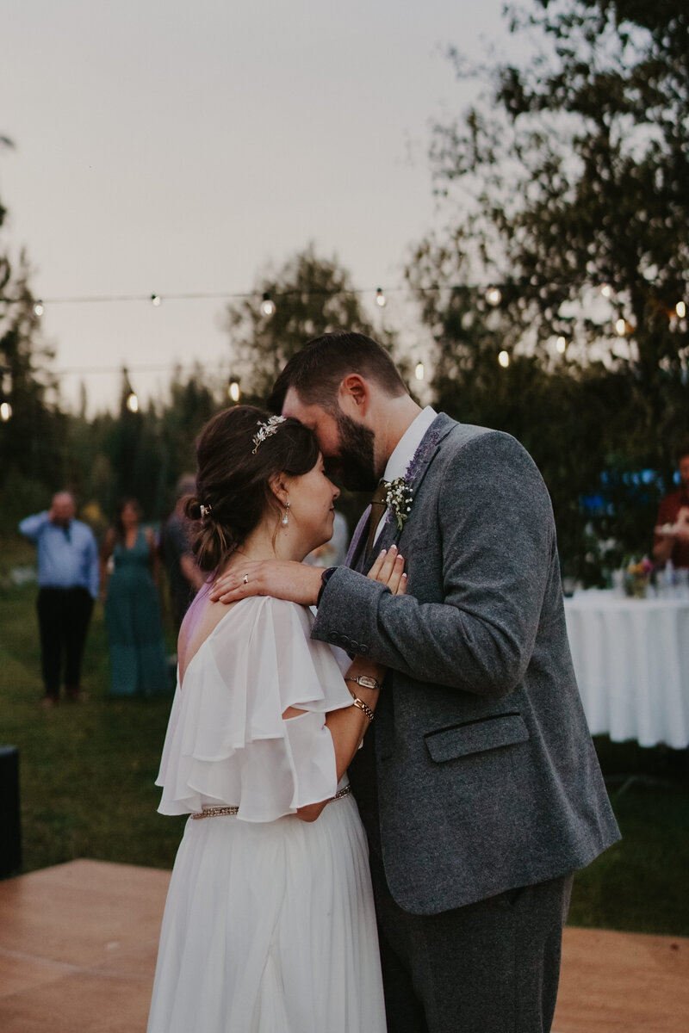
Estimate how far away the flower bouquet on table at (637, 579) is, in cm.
516.8
